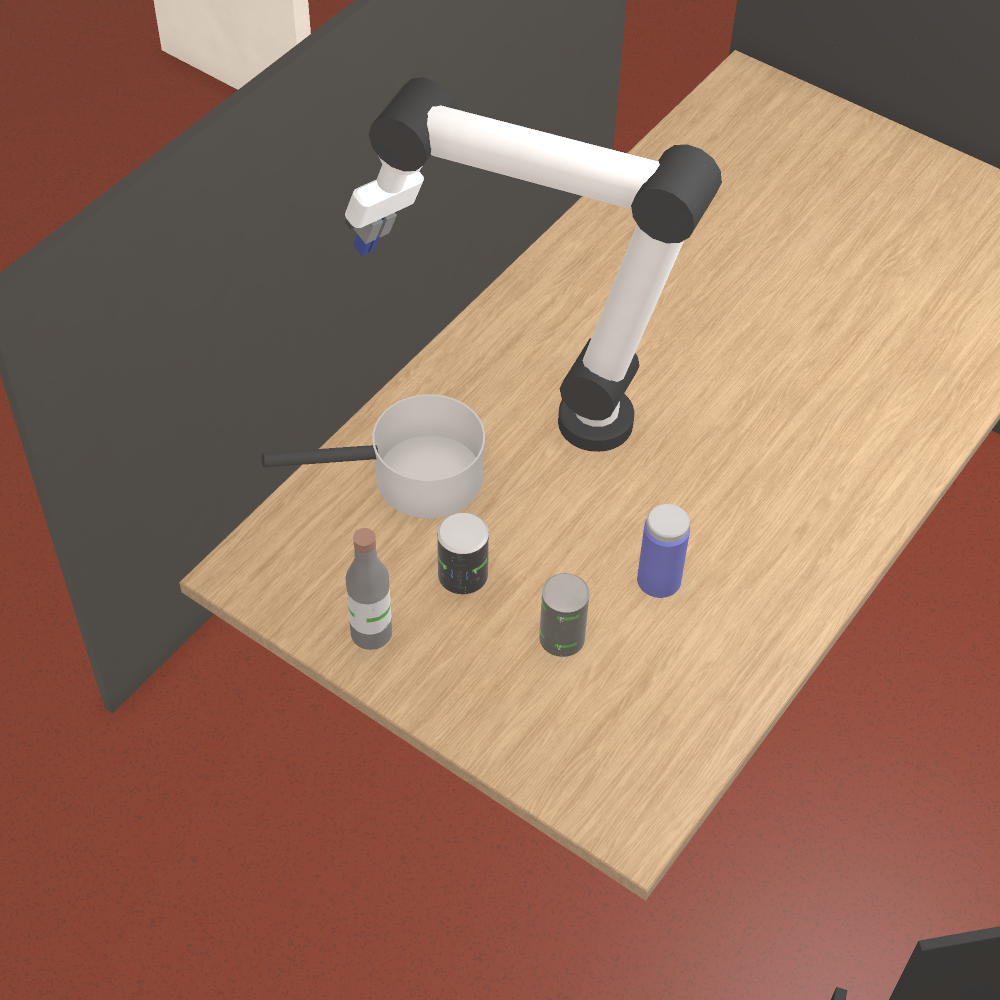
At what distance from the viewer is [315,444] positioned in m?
3.290

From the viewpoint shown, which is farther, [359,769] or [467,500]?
[359,769]

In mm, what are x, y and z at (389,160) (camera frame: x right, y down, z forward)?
(-156, -479, 2461)

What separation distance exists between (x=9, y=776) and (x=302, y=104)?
1285mm

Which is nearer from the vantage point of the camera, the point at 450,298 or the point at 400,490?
the point at 400,490

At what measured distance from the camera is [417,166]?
2.444 metres

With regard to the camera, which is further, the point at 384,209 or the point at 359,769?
the point at 359,769

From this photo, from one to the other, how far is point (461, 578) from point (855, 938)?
975mm

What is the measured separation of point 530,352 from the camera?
2.858 m

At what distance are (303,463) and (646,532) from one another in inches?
20.42

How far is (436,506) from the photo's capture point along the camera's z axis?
262.2 cm

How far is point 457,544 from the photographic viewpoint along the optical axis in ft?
8.135

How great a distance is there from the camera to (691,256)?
3.002m

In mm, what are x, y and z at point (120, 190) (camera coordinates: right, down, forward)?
(-531, -433, 2441)

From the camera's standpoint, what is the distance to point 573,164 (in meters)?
2.344

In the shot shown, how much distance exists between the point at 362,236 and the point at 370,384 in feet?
2.396

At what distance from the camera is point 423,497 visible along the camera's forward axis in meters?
2.602
